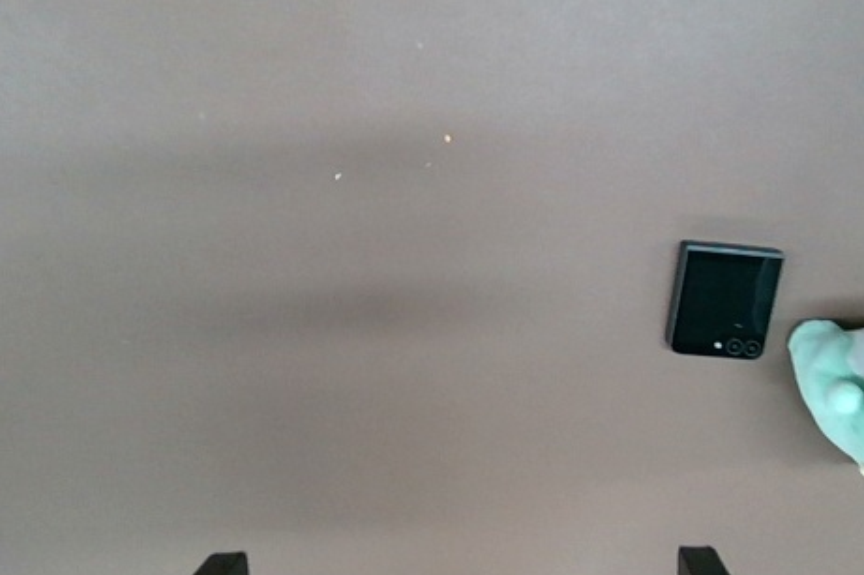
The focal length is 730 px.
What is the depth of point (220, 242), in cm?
51.1
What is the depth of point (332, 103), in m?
0.48
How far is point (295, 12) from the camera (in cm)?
46.6
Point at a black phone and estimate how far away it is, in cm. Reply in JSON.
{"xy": [726, 281], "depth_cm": 51.9}
